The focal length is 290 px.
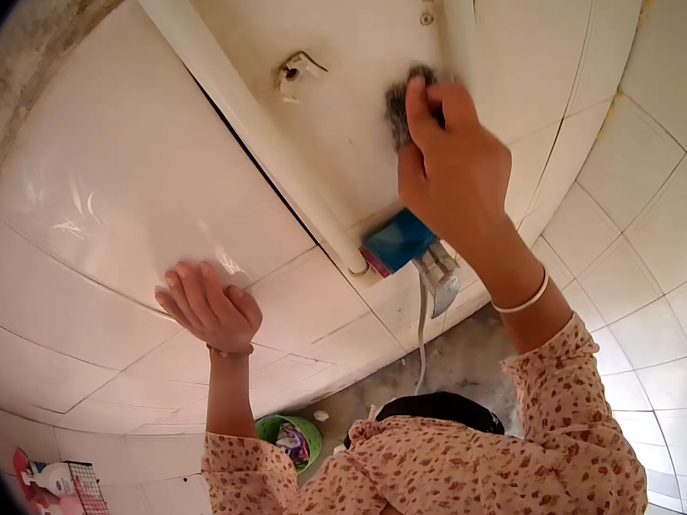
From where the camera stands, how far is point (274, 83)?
0.509 ft

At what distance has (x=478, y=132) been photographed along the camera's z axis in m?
0.165

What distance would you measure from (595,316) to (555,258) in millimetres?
247

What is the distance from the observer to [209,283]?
10.47 inches

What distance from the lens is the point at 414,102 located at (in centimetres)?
18.8

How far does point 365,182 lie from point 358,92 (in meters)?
0.100

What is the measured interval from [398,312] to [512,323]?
40.8 centimetres

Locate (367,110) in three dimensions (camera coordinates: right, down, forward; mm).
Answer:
(16, -114, 204)

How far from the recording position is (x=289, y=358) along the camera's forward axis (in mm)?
612

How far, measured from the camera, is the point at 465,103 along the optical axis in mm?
165

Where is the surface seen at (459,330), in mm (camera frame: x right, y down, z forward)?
(575, 374, 1342)

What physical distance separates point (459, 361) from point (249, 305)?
4.118 ft

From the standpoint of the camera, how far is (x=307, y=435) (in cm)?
114.1

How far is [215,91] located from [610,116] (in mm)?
658

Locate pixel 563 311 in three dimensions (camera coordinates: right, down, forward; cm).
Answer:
(22.2, 5.8, 23.0)

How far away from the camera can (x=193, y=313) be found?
0.275 meters

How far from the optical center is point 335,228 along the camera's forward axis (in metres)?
0.291
